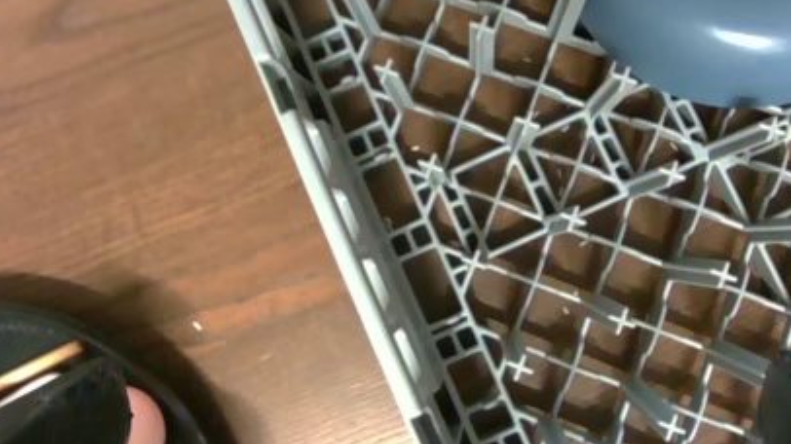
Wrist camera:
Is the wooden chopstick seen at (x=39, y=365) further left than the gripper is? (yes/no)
yes
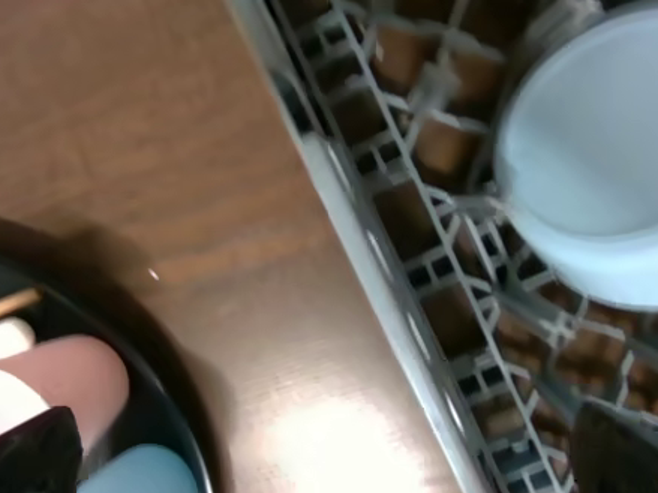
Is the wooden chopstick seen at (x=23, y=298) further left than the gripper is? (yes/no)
yes
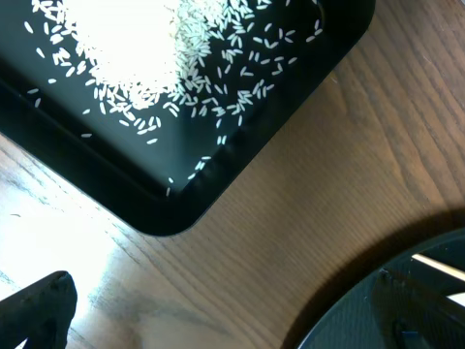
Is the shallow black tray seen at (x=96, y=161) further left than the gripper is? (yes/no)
yes
